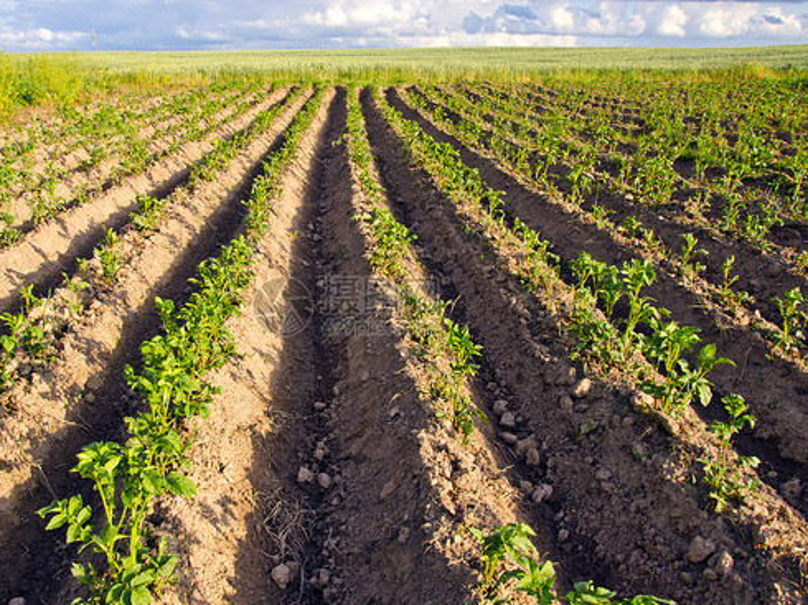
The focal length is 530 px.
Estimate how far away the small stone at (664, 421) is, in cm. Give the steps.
Endpoints: (651, 410), (678, 435)
Physical span: about 29.4 cm
Span in pixels = sqrt((678 - 651)^2 + (435 - 410)^2) = 37 px
Depth = focal length * physical span / span in pixels = 530 * 29.4 / 37 = 421.1 cm
